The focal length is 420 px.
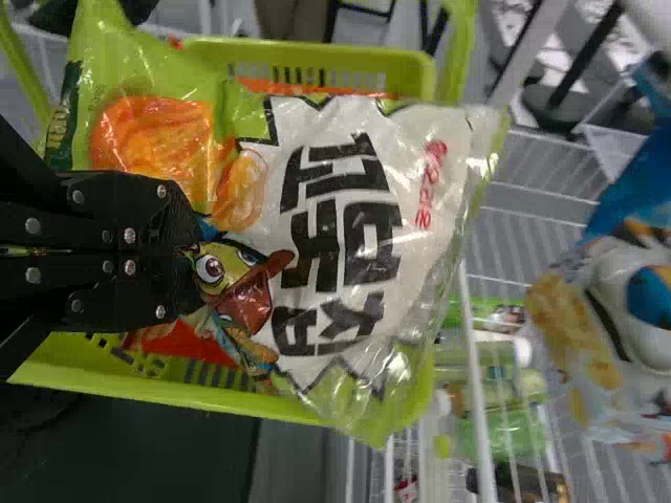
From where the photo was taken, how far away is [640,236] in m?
0.343

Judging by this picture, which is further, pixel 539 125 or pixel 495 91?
pixel 539 125

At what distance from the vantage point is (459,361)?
2.022ft

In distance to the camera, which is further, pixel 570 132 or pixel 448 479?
pixel 570 132

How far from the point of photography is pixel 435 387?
0.612 m

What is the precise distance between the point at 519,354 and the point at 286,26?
128.4cm

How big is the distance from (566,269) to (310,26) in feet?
4.249

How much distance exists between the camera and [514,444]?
568mm

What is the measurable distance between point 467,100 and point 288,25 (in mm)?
974

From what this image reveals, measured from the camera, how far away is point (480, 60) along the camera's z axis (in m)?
2.226

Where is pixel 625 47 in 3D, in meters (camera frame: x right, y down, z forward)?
(1.908, -1.353, 2.739)

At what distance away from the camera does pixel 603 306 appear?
0.351 m

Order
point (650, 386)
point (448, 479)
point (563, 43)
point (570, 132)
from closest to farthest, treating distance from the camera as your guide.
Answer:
point (650, 386) < point (448, 479) < point (570, 132) < point (563, 43)

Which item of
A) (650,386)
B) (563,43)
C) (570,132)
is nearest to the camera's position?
(650,386)

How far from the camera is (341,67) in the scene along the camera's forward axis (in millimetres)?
436

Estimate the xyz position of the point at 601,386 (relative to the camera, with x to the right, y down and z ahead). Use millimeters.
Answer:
(218, 115, 342)

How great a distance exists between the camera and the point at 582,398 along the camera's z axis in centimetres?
35.9

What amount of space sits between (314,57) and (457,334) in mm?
472

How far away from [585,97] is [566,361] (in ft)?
7.426

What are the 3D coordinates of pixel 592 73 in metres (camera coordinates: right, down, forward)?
(1.500, -1.044, 2.429)

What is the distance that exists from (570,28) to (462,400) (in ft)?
10.040

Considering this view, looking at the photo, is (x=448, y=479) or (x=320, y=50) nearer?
(x=320, y=50)

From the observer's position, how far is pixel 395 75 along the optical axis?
436 millimetres
